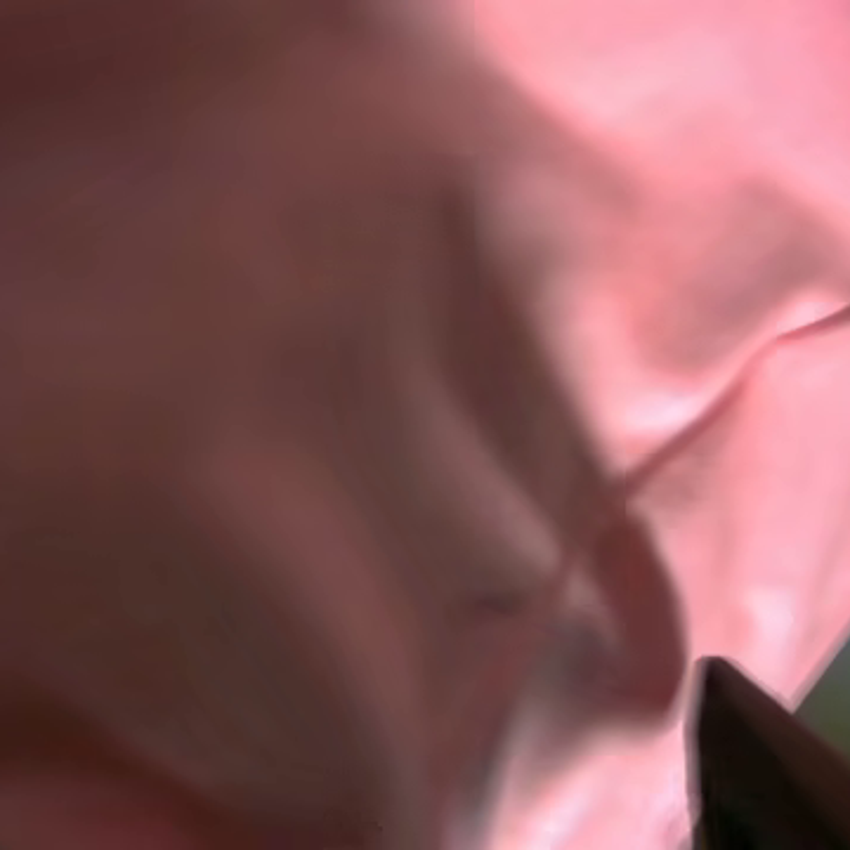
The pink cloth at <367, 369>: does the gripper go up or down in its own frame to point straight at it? up
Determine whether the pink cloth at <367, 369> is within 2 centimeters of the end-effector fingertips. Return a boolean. false
